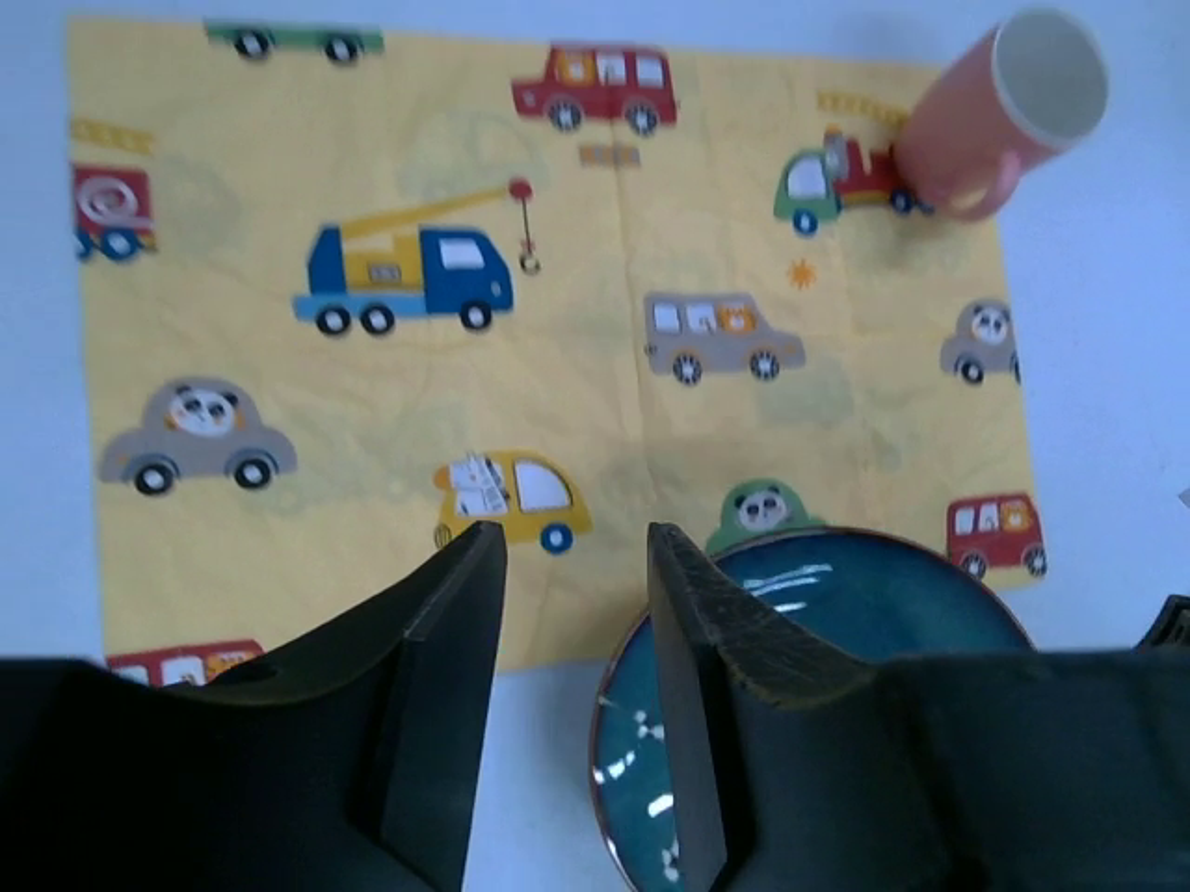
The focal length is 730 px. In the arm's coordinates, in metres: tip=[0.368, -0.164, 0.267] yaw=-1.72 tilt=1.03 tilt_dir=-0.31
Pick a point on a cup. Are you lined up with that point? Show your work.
Cup: at (952, 149)
Where the gripper would land, going straight down: (472, 543)
Error right in the picture: about 0.279 m
Error up in the picture: about 0.232 m
Picture right, in the arm's axes = (cos(yaw), sin(yaw)) = (cos(-1.72), sin(-1.72)) = (-0.149, -0.989)
Picture up, in the arm's axes = (-sin(yaw), cos(yaw)) = (0.989, -0.149)
Move = error right * picture right + error up * picture up = 0.279 * (-0.149, -0.989) + 0.232 * (0.989, -0.149) = (0.188, -0.310) m
Goal = tip + move = (0.368, -0.164) + (0.188, -0.310) = (0.556, -0.474) m
Distance to move = sqrt(0.188^2 + (-0.310)^2) = 0.363 m
Lined up (within 0.02 m)? 0.363 >= 0.02, so no
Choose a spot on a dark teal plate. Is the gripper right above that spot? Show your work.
Dark teal plate: at (874, 593)
Where the gripper would land, going straight down: (472, 543)
Error right in the picture: about 0.173 m
Error up in the picture: about -0.026 m
Picture right, in the arm's axes = (cos(yaw), sin(yaw)) = (cos(-1.72), sin(-1.72)) = (-0.149, -0.989)
Picture up, in the arm's axes = (-sin(yaw), cos(yaw)) = (0.989, -0.149)
Move = error right * picture right + error up * picture up = 0.173 * (-0.149, -0.989) + (-0.026) * (0.989, -0.149) = (-0.051, -0.167) m
Goal = tip + move = (0.368, -0.164) + (-0.051, -0.167) = (0.317, -0.331) m
Distance to move = sqrt((-0.051)^2 + (-0.167)^2) = 0.175 m
Lined up (within 0.02 m)? 0.175 >= 0.02, so no
